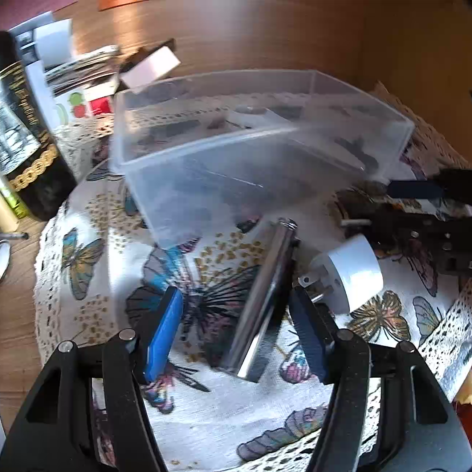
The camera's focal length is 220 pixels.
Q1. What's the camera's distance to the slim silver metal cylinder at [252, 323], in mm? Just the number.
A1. 110

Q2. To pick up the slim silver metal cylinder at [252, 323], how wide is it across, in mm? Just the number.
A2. 15

